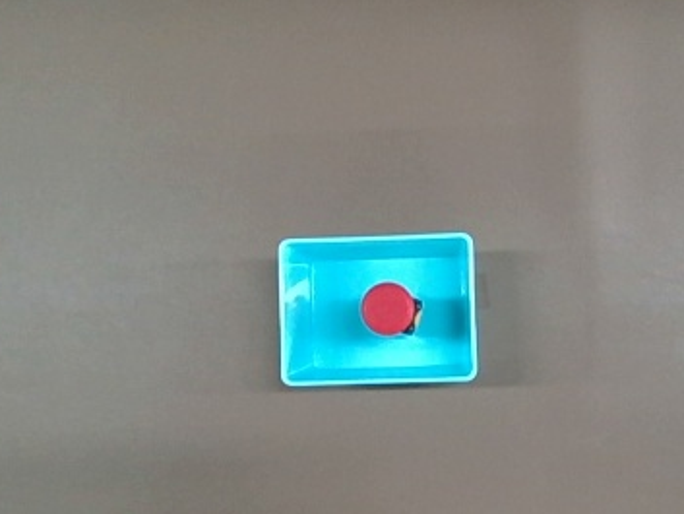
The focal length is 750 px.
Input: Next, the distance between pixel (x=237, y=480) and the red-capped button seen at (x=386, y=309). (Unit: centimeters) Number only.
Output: 20.9
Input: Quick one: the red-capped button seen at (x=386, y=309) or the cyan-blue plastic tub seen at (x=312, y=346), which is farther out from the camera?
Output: cyan-blue plastic tub
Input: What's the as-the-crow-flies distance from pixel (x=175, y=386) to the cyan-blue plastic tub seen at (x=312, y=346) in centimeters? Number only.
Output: 12.3
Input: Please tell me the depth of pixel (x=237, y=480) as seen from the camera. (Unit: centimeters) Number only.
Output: 62.7
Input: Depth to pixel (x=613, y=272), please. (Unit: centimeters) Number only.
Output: 59.4
